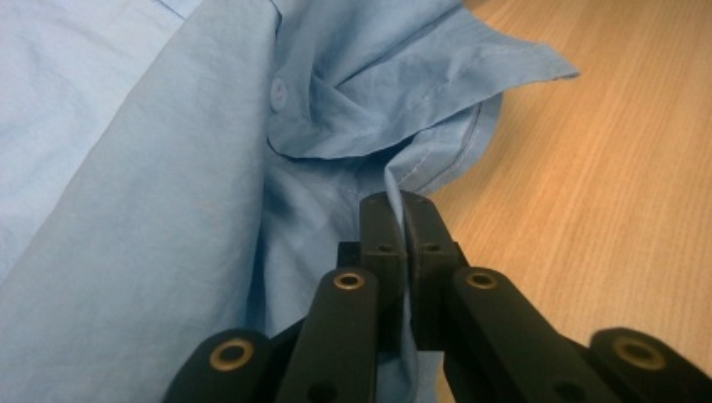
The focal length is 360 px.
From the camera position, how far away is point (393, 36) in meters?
0.14

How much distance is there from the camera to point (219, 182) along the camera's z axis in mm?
97

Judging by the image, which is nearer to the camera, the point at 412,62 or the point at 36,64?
the point at 412,62

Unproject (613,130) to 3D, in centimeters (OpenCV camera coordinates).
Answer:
(10.8, -2.9, 15.0)

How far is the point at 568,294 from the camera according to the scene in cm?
12.1

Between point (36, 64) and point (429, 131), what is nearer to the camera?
point (429, 131)

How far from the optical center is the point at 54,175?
124 mm

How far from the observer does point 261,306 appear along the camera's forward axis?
0.10 meters

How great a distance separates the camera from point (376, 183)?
0.12 meters

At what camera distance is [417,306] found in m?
0.08

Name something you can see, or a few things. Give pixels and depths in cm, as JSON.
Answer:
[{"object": "fabric", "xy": [397, 193], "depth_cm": 9.8}]

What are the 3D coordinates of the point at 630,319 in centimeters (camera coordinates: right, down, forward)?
(9.0, 3.9, 11.8)

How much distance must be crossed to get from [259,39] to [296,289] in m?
0.08

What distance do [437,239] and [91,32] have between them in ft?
0.62

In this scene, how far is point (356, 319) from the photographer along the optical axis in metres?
0.06

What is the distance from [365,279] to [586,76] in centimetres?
15.5

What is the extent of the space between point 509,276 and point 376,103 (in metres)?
0.08
